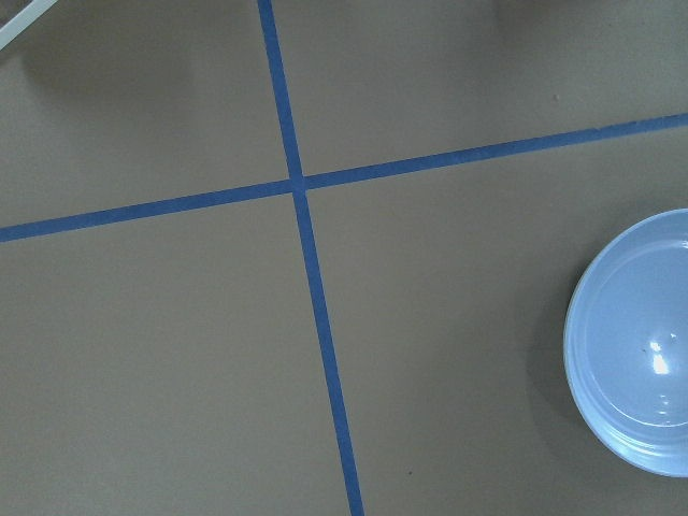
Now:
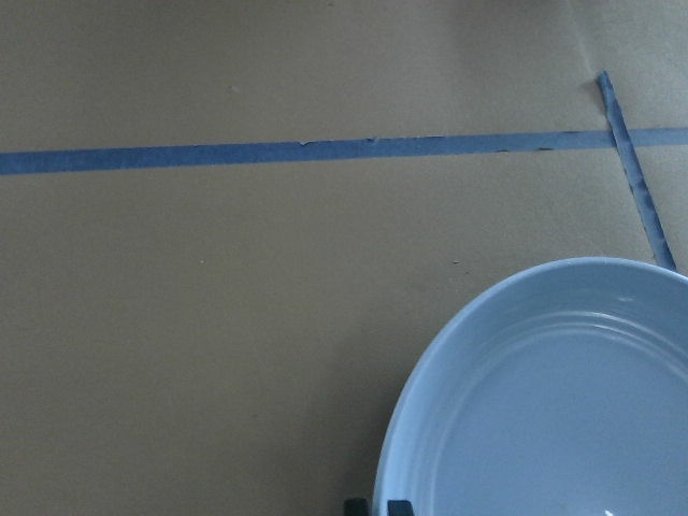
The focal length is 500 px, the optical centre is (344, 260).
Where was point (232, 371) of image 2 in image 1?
[569, 259]
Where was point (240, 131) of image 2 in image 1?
[563, 125]
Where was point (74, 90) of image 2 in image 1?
[473, 109]
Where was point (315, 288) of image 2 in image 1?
[607, 215]
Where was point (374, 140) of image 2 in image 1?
[637, 122]
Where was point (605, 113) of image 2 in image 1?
out of view
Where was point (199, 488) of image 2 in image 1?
[559, 312]
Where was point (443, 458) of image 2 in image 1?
[673, 297]
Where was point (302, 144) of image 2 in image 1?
[598, 129]
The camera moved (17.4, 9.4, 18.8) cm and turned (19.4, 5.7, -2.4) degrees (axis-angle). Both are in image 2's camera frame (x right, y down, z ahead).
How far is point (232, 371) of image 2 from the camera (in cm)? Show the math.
In image 1: (569, 259)
Lens distortion: small
With the camera's turn undone = (569, 259) rotated by (-19.4, -5.7, 2.4) degrees = (519, 440)
Shift in x = 519 - 232 = 287 px
Pixels from centre = 519 - 344 = 175 px
Depth = (focal length * move right - pixels from centre * move ahead) / shift = (500 * 17.4 - 175 * 18.8) / 287 = (8700 - 3290) / 287 = 5410 / 287 = 18.9 cm
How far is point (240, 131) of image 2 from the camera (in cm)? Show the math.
In image 1: (563, 125)
Lens distortion: small
With the camera's turn undone = (563, 125) rotated by (-19.4, -5.7, 2.4) degrees = (502, 307)
Shift in x = 502 - 240 = 262 px
Pixels from centre = 502 - 344 = 158 px
Depth = (focal length * move right - pixels from centre * move ahead) / shift = (500 * 17.4 - 158 * 18.8) / 262 = (8700 - 2970.4) / 262 = 5729.6 / 262 = 21.9 cm
